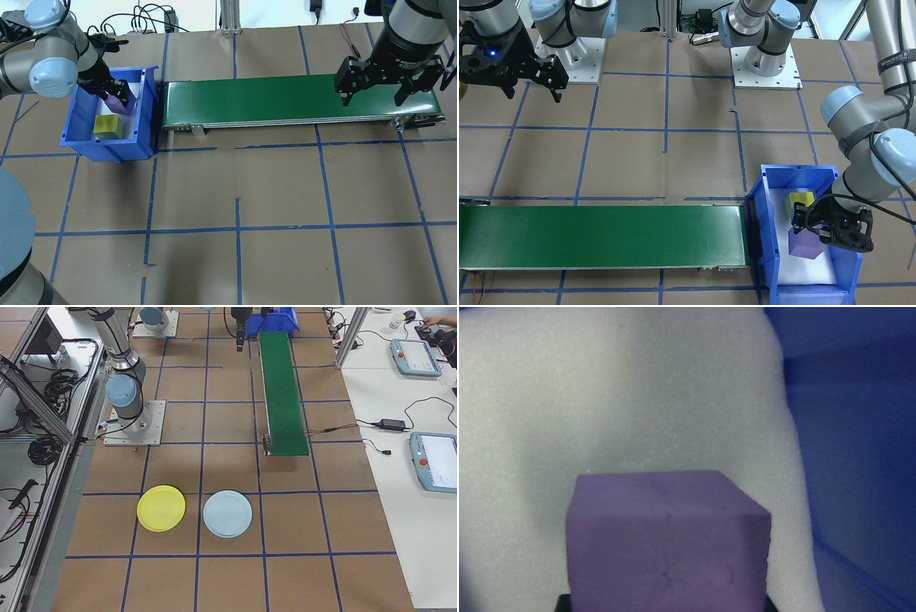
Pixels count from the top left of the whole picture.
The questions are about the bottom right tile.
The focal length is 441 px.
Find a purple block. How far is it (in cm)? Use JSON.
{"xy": [667, 572], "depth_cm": 12.7}
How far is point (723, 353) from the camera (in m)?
0.20
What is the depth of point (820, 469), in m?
0.18
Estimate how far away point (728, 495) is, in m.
0.14
